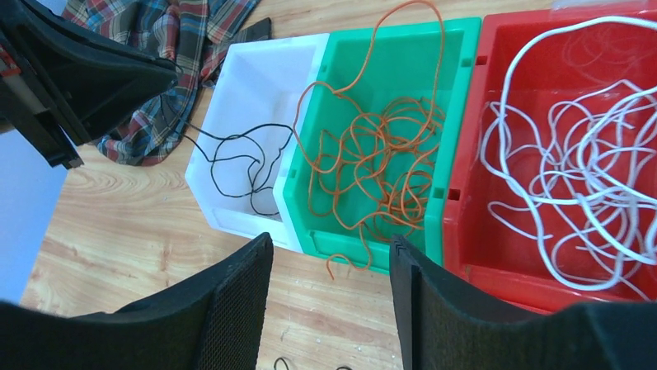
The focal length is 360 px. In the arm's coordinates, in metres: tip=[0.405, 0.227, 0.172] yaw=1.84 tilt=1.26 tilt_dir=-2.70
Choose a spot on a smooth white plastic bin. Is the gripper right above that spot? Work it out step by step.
Smooth white plastic bin: pixel (270, 68)
Spot straight below the gripper: (428, 281)
Error right in the picture ≈ -0.130 m
Error up in the picture ≈ 0.211 m
Picture right, in the arm's axes = (cos(yaw), sin(yaw)) = (cos(1.84), sin(1.84)) = (-0.266, 0.964)
Picture up, in the arm's axes = (-sin(yaw), cos(yaw)) = (-0.964, -0.266)
Move = error right × picture right + error up × picture up = -0.130 × (-0.266, 0.964) + 0.211 × (-0.964, -0.266) = (-0.169, -0.181) m
Goal = tip + move = (0.405, 0.227) + (-0.169, -0.181) = (0.236, 0.046) m
Distance to move = √((-0.169)² + (-0.181)²) = 0.248 m
Lined up (within 0.02 m)? 0.248 ≥ 0.02, so no
